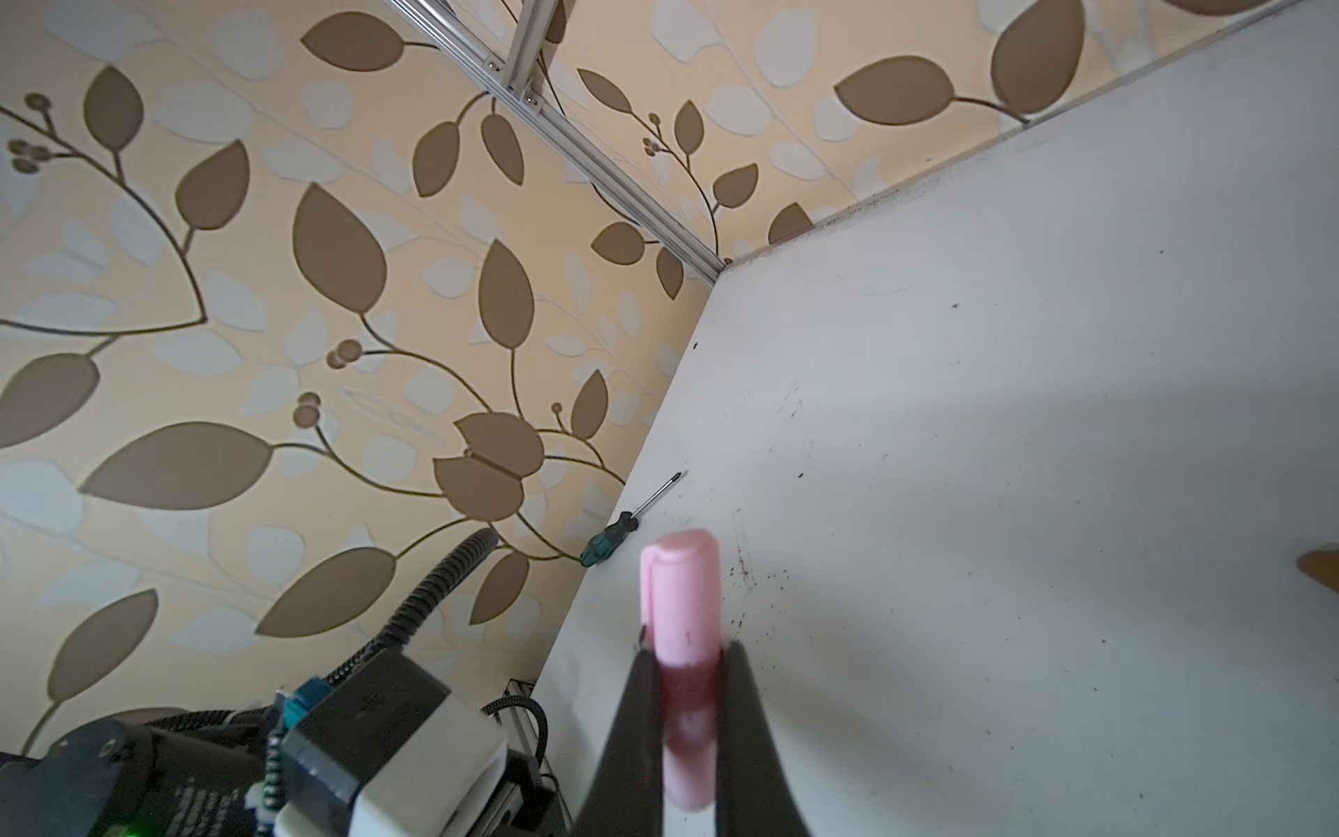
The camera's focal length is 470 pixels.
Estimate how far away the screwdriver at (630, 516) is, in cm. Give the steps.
Actual size: about 17.9 cm
Opposite edges: (582, 565), (671, 476)
Size in the image = sqrt((671 - 582)^2 + (565 - 476)^2) = 126 px
Depth = focal length * actual size / size in the image = 470 * 17.9 / 126 = 66.8 cm
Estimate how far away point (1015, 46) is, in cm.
40.8
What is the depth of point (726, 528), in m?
0.490
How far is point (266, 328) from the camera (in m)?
0.573
